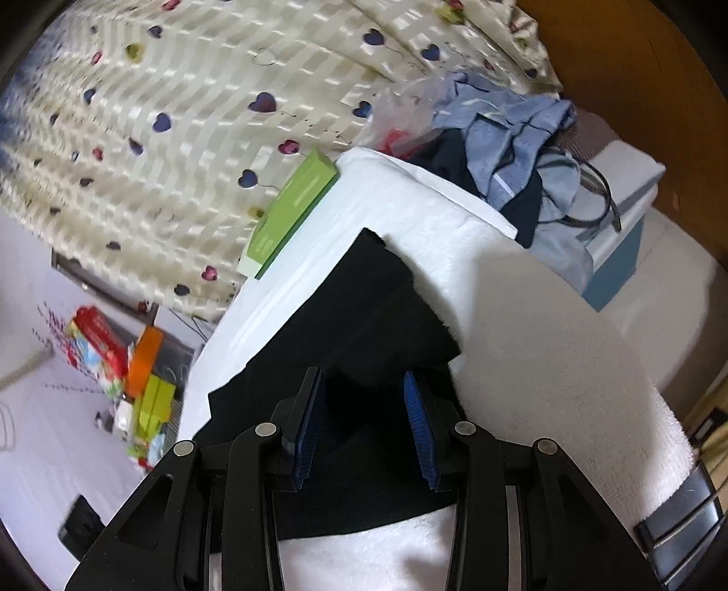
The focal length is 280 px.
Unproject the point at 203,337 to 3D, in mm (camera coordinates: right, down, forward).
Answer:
(-575, 117, 903)

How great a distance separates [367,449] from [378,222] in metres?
0.185

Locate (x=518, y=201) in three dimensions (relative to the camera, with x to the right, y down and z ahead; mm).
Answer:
(230, -151, 343)

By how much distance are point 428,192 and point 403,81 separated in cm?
45.2

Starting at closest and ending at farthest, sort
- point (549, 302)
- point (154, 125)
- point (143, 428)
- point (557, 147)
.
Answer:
point (549, 302), point (557, 147), point (154, 125), point (143, 428)

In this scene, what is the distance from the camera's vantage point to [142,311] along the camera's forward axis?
2.719ft

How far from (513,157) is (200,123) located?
2.043 ft

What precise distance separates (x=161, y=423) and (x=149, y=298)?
0.401 m

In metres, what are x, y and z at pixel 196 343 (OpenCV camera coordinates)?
(-0.620, 0.141, 0.923)

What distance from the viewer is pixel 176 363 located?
0.834m

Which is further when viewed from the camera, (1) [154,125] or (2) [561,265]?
(1) [154,125]

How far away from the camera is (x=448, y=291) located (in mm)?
147

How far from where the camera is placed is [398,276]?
0.530 ft

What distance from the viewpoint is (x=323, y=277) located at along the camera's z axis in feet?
0.903

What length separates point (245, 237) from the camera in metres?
0.672

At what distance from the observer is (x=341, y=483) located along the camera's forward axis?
12.7cm

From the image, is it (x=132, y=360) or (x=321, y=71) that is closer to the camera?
(x=321, y=71)

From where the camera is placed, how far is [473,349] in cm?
12.0

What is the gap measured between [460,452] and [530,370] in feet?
0.160

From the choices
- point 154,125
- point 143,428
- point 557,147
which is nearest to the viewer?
point 557,147

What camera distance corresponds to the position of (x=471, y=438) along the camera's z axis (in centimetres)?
7.1

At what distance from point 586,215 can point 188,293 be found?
90.4cm

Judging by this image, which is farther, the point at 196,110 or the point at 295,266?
the point at 196,110
